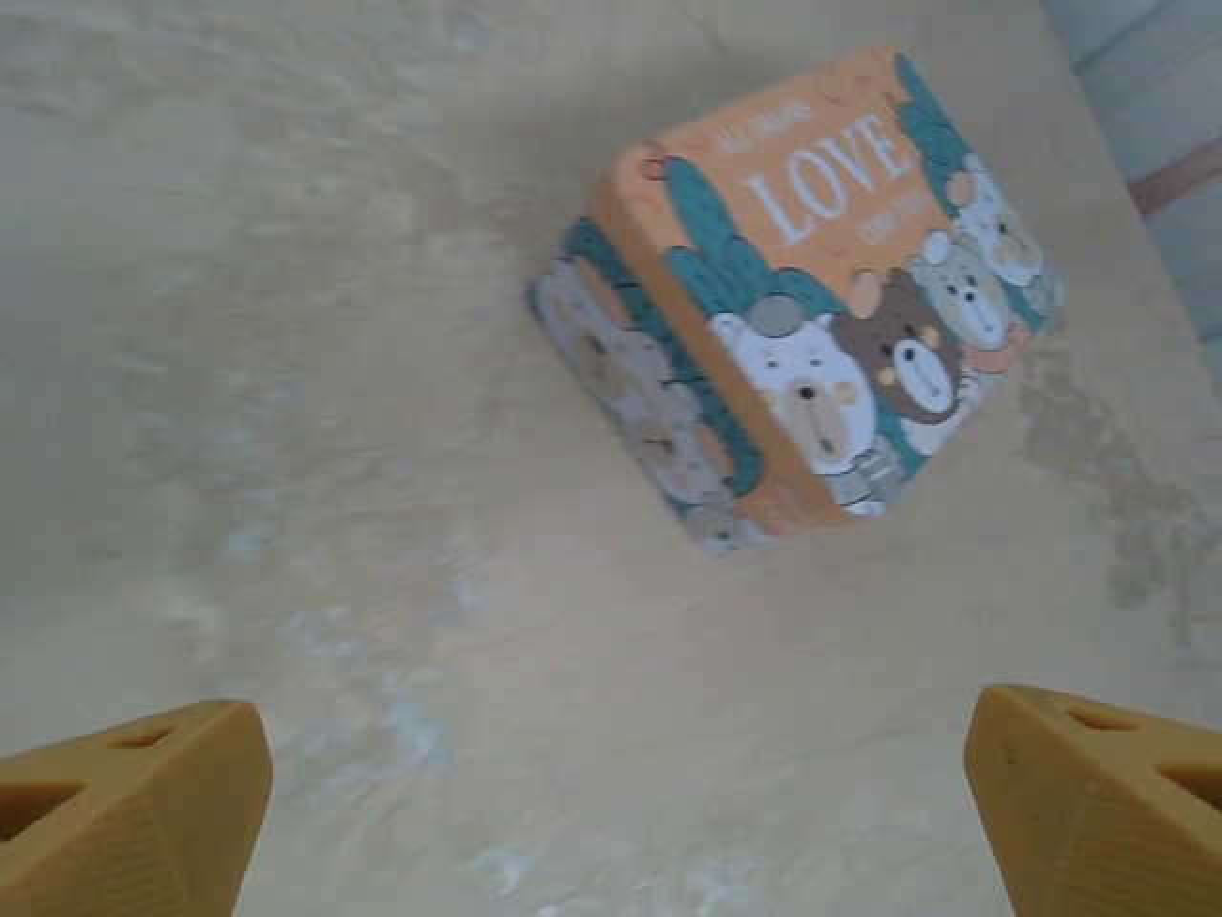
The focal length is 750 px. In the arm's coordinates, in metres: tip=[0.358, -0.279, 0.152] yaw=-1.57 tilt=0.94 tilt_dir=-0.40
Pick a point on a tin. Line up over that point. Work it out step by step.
Tin: at (802, 306)
Going straight down, the gripper lands at: (388, 744)
Gap right in the picture ≈ 0.095 m
Gap up in the picture ≈ 0.125 m
Picture right, in the arm's axes = (cos(yaw), sin(yaw)) = (cos(-1.57), sin(-1.57)) = (0.001, -1.000)
Picture up, in the arm's axes = (-sin(yaw), cos(yaw)) = (1.000, 0.001)
Move = gap right * picture right + gap up * picture up = 0.095 * (0.001, -1.000) + 0.125 * (1.000, 0.001) = (0.125, -0.095) m
Target = tip + move = (0.358, -0.279) + (0.125, -0.095) = (0.483, -0.374) m
Length of the move = sqrt(0.125^2 + (-0.095)^2) = 0.157 m
Lined up before the move (within 0.02 m)? 0.157 >= 0.02, so no
